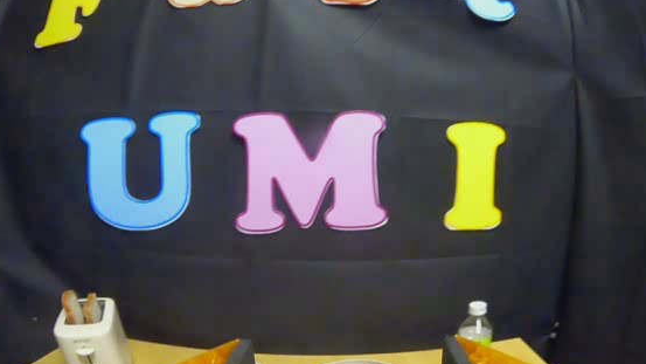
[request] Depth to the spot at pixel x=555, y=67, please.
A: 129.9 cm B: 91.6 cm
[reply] B
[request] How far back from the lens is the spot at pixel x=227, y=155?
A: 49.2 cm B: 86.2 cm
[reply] B
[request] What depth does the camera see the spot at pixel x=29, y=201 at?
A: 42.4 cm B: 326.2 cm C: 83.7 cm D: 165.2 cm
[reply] C
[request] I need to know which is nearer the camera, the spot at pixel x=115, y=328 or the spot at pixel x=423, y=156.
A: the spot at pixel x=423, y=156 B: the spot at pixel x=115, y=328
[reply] B
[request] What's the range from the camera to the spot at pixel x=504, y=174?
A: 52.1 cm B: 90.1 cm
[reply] B
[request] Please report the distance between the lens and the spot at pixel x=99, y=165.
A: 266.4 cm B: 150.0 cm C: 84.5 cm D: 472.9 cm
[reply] C
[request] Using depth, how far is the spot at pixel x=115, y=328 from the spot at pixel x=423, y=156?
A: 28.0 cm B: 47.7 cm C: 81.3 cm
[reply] C
